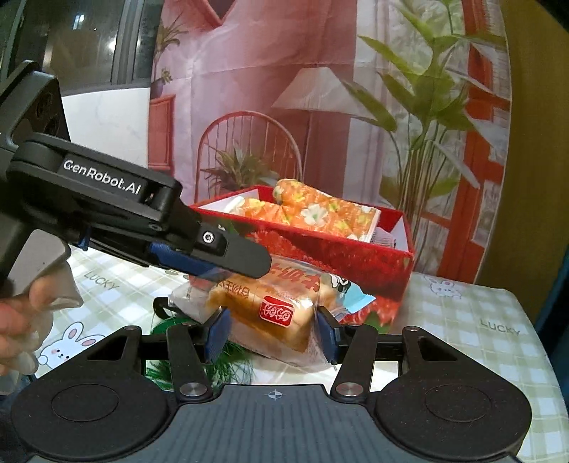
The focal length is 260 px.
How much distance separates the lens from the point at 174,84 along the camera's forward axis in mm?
834

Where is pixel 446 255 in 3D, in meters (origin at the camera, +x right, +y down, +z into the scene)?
(0.418, 0.014, 0.552)

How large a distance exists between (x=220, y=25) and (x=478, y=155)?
34.49 inches

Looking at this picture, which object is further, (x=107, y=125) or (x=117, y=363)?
(x=107, y=125)

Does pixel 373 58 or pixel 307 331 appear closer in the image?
pixel 307 331

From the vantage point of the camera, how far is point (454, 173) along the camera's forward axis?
48.7 cm

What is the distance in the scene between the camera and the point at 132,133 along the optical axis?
41.35 inches

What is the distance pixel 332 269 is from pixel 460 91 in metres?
0.529

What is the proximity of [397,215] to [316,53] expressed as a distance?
18.80 inches

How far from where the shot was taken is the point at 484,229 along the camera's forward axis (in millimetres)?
482

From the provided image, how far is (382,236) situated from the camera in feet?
1.370

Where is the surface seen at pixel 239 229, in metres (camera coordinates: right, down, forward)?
(-0.046, -0.026, 0.343)

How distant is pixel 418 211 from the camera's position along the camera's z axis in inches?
22.19

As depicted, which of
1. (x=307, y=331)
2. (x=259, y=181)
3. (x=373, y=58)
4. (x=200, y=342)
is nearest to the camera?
(x=200, y=342)

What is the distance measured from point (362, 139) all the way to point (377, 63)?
206 millimetres

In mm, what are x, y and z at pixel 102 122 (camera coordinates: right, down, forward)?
(-809, -596, 945)

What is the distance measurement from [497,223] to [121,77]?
1679mm

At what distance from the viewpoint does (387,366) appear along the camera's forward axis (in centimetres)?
27.5

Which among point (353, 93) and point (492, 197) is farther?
point (353, 93)

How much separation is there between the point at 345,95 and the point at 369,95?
61mm

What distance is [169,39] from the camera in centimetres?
77.2

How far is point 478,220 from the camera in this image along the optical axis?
0.485 metres

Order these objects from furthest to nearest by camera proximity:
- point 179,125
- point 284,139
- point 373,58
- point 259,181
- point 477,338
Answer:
point 179,125 > point 259,181 > point 284,139 > point 373,58 > point 477,338
